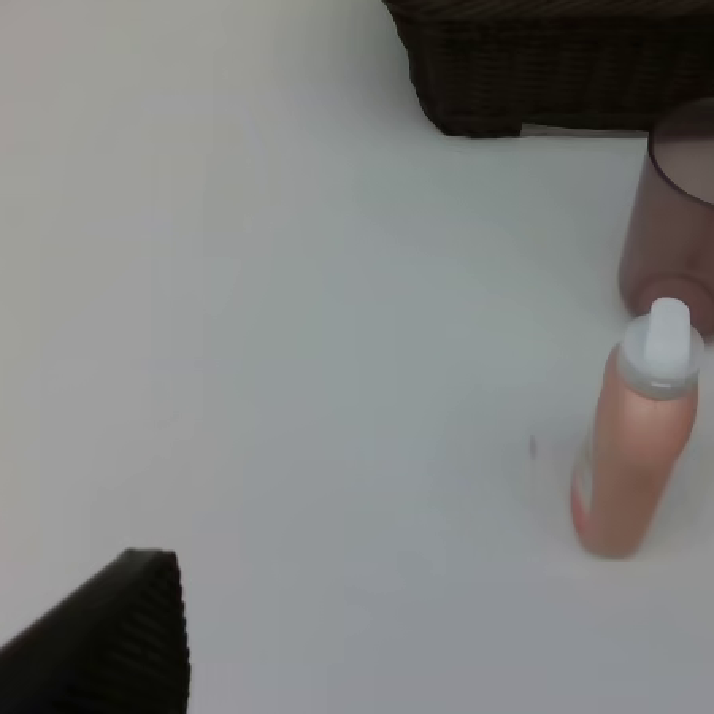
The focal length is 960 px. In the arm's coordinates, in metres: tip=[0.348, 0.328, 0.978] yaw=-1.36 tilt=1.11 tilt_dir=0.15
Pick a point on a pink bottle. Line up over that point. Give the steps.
Pink bottle: at (635, 445)
Going straight down, the gripper lands: below the picture
Gap right in the picture ≈ 0.080 m
Gap up in the picture ≈ 0.130 m
Picture right, in the arm's axes = (cos(yaw), sin(yaw)) = (cos(-1.36), sin(-1.36)) = (0.209, -0.978)
Picture up, in the arm's axes = (-sin(yaw), cos(yaw)) = (0.978, 0.209)
Move = gap right × picture right + gap up × picture up = 0.080 × (0.209, -0.978) + 0.130 × (0.978, 0.209) = (0.144, -0.051) m
New position = tip + move = (0.348, 0.328) + (0.144, -0.051) = (0.492, 0.277) m
Length of the move = √(0.144² + (-0.051)²) = 0.153 m
Already lined up (within 0.02 m)? 0.153 ≥ 0.02, so no
